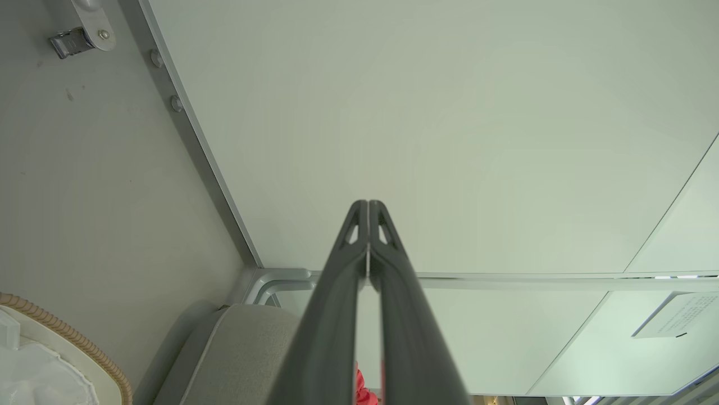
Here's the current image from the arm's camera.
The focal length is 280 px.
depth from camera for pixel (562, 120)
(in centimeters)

52.6 cm or so.

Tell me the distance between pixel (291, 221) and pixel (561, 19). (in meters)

Just about 0.721 m.

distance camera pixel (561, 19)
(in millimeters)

Close to 432 mm.

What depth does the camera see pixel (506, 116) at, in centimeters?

Close to 53.8 cm.

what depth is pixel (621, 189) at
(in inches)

About 23.4 in from the camera.

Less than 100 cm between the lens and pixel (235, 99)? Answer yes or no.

yes

